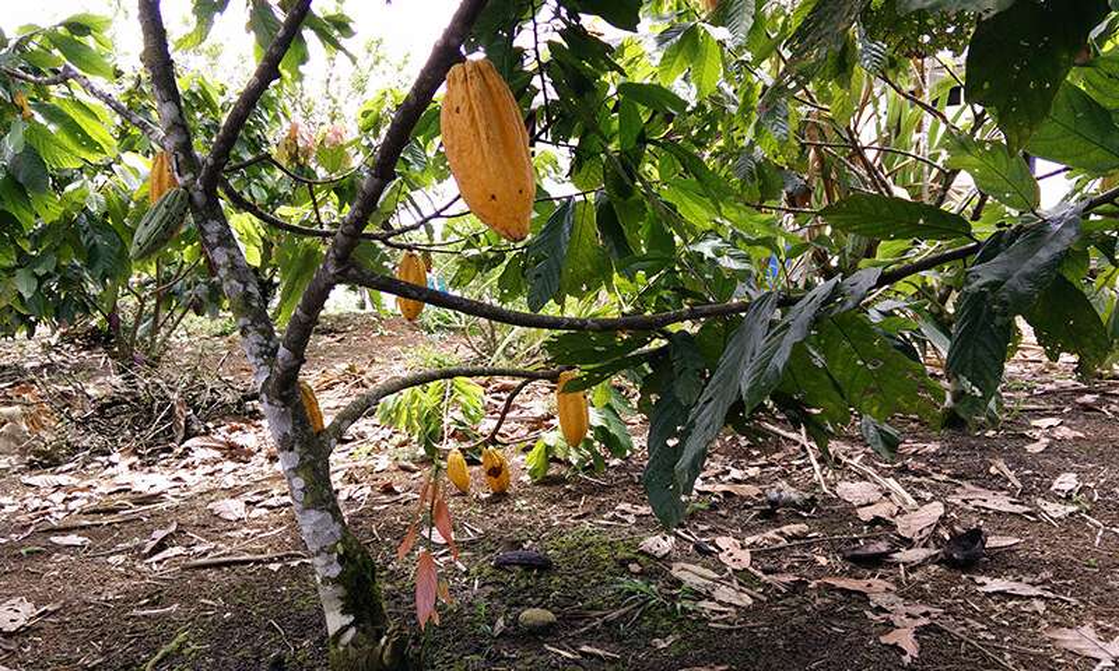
**For this image, determine the depth of the tree branch seen at column 418, row 380.
A. 0.5 m
B. 1.7 m
C. 0.9 m
D. 0.2 m**
B

**What's the depth to the drooping reddish leaf seen at column 425, row 589?
A. 3.8 m
B. 1.6 m
C. 2.4 m**
B

**How far does the spot at column 1088, row 139 lie from the point of view of this shot?
A. 0.5 m
B. 1.1 m**
B

